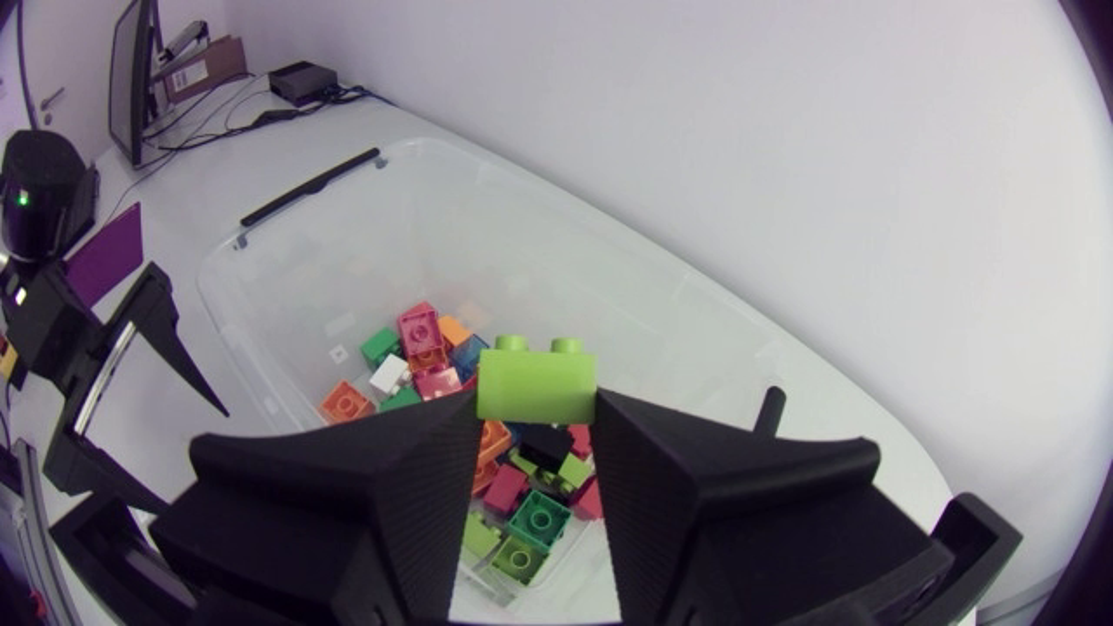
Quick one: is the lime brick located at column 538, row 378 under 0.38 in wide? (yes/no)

No.

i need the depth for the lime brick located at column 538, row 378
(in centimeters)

About 10.3 cm.

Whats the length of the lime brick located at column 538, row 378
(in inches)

About 1.3 in.

